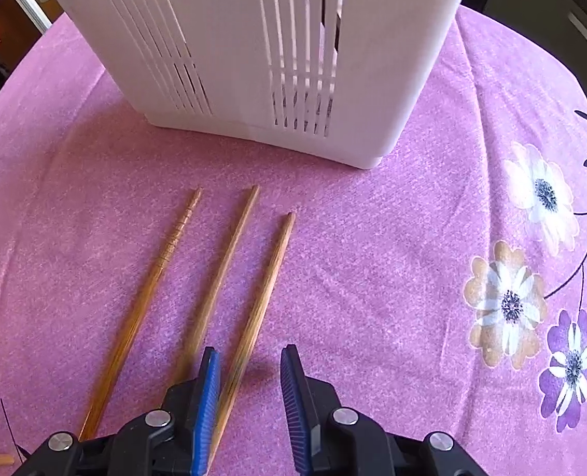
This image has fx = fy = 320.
holder pixel: column 248, row 43
more distant of the surface at column 434, row 351 / the surface at column 276, row 158: The surface at column 276, row 158
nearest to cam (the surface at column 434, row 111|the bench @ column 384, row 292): Not visible
